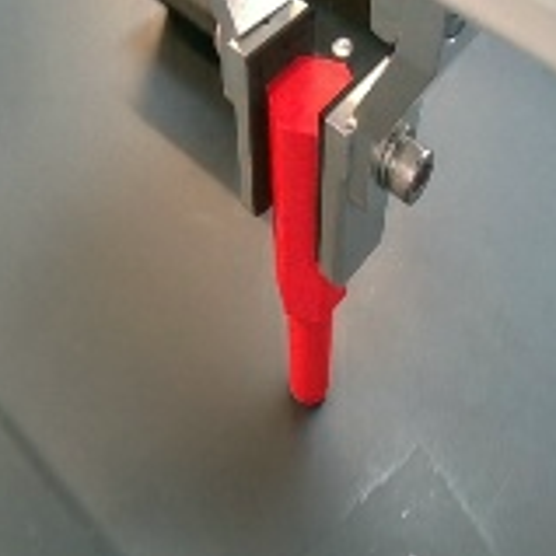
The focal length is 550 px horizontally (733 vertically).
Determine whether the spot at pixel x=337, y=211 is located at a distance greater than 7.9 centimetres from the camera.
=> Yes.
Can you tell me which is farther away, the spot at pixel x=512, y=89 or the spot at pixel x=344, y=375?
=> The spot at pixel x=512, y=89.
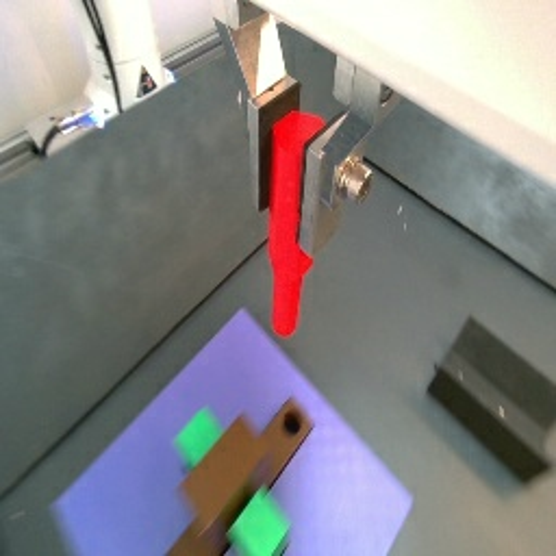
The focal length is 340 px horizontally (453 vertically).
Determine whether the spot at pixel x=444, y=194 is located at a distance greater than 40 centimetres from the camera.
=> Yes.
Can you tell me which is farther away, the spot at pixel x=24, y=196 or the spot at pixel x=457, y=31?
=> The spot at pixel x=24, y=196.
